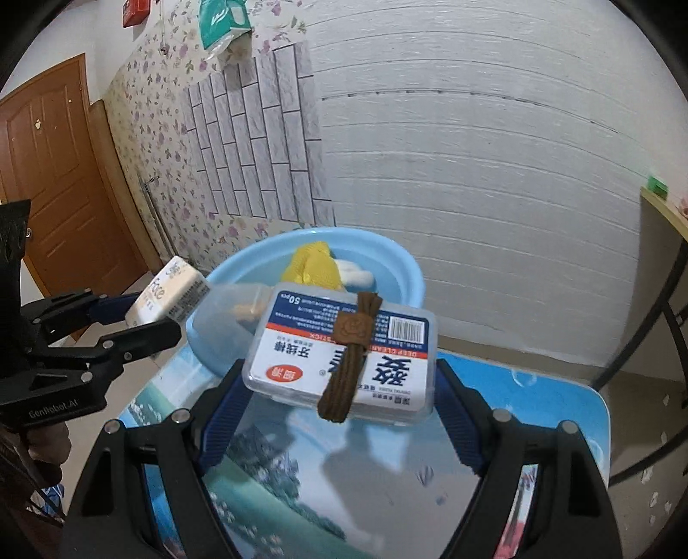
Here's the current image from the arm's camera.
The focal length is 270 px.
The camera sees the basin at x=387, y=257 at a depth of 29.6cm.
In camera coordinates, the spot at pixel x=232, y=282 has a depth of 31.8cm.
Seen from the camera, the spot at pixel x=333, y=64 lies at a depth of 47.0cm.
